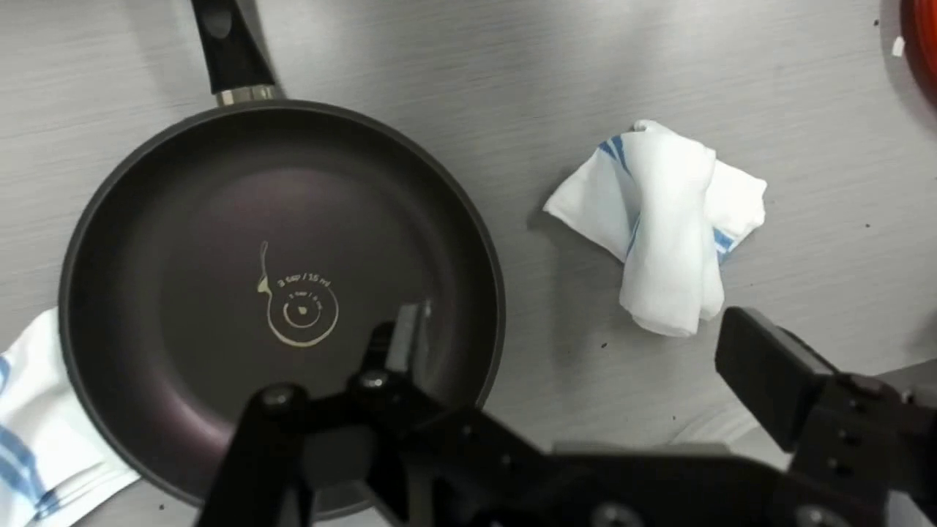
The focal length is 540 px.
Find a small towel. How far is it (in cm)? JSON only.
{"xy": [670, 230], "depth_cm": 39.9}
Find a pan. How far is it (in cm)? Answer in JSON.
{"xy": [285, 234], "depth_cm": 43.5}
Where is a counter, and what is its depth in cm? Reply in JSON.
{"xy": [512, 110], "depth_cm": 44.8}
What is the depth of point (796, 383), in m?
0.127
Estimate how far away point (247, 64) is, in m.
0.373
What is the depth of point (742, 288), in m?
0.489
